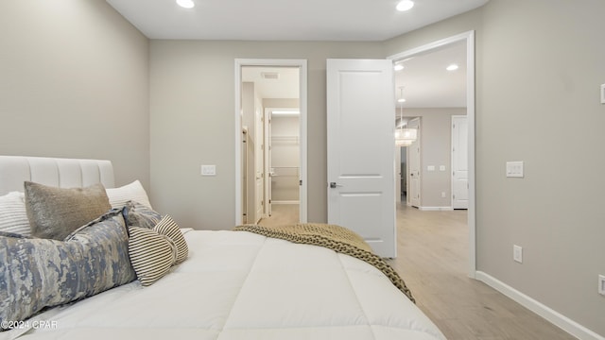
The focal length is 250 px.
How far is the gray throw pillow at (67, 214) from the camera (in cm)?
107.7
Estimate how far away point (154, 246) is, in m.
1.052
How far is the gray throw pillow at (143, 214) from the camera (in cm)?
125.5
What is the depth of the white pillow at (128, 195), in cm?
176.5
